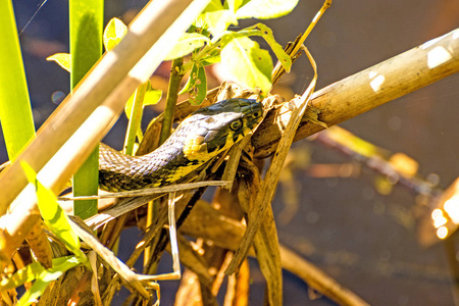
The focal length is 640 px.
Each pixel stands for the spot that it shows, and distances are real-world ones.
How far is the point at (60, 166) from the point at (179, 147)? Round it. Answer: 4 inches
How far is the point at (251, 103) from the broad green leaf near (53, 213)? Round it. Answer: 5 inches
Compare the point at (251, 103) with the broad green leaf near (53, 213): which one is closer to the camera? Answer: the broad green leaf near (53, 213)
